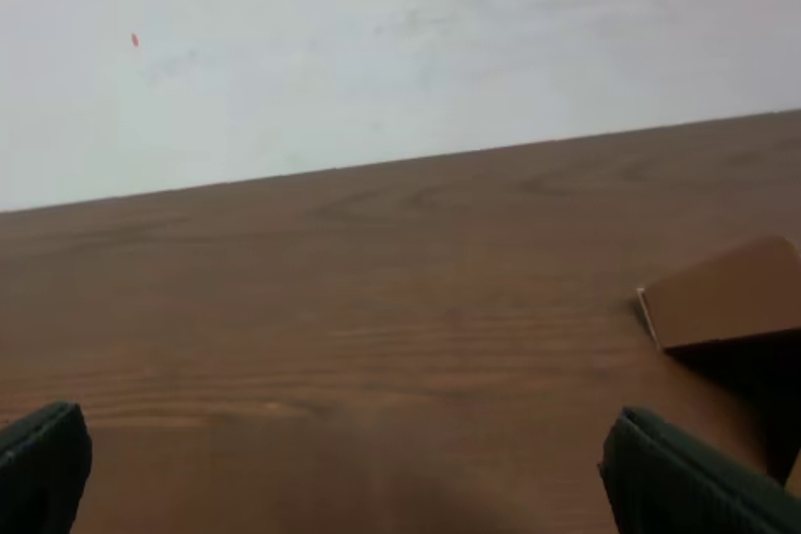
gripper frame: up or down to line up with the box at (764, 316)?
down
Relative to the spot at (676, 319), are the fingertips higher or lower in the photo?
lower
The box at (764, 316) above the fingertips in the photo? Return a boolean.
true
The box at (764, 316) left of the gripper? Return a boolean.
false
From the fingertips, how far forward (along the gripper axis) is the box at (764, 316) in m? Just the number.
0.132
